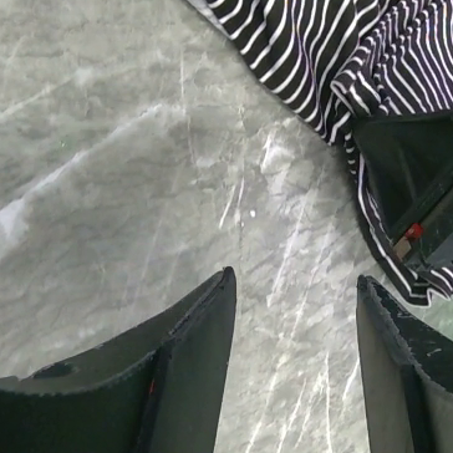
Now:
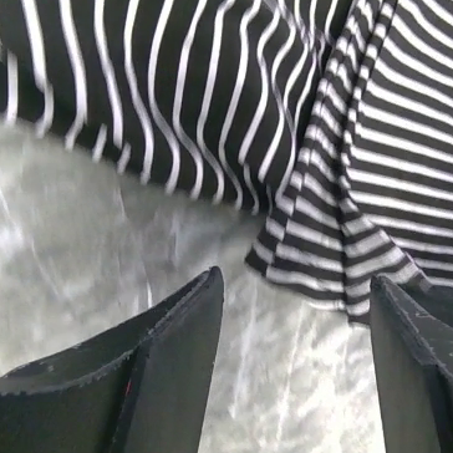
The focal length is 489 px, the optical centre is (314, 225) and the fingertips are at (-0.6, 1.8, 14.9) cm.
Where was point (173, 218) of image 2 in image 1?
[268, 136]
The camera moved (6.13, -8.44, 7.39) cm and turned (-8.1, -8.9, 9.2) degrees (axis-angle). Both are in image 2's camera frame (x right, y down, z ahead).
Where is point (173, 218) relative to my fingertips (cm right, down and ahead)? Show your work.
In image 1: (268, 136)
Lens distortion: small
Corrected for the turn = (268, 136) rotated by (8.1, 8.9, -9.2) degrees = (324, 66)
Disparity in y = 66 - 218 = -152 px
Pixels from centre = 66 - 225 = -159 px
Depth = (focal length * move down - pixels from centre * move ahead) / disparity = (489 * (-8.44) - (-159) * 7.39) / (-152) = (-4127.16 - (-1175.01)) / (-152) = -2952.15 / (-152) = 19.4 cm
Right of the camera = (x - centre x) * depth / focal length = (173 - 314) * 19.4 / 489 = -5.6 cm
Down from the camera = (y - centre y) * depth / focal length = (218 - 225) * 19.4 / 489 = -0.3 cm
Offset = (right, down, depth) - fingertips = (-5.6, -0.3, 19.4) - (-0.6, 1.8, 14.9) = (-5.0, -2.1, 4.5) cm
Is that point where the fingertips would close? no
